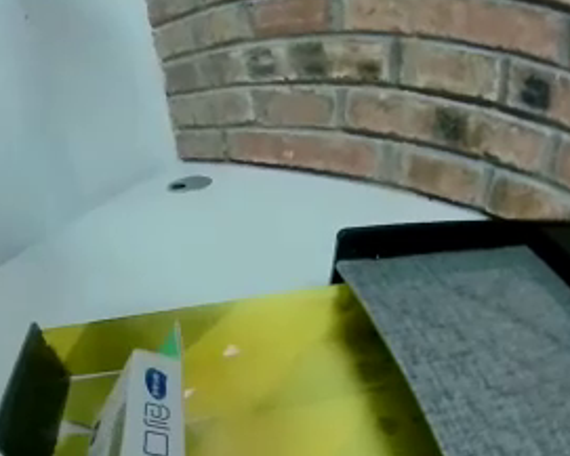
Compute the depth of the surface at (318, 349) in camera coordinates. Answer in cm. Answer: 19.7
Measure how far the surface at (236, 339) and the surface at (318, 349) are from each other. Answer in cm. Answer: 5.3
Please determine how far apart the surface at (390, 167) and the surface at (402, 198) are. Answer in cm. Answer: 4.3
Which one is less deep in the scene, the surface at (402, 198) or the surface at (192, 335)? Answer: surface at (192, 335)
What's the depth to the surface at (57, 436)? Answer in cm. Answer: 11.3
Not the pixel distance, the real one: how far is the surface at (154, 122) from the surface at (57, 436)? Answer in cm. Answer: 53.4
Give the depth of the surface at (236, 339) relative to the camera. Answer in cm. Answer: 18.3
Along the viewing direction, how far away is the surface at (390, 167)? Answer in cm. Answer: 45.1
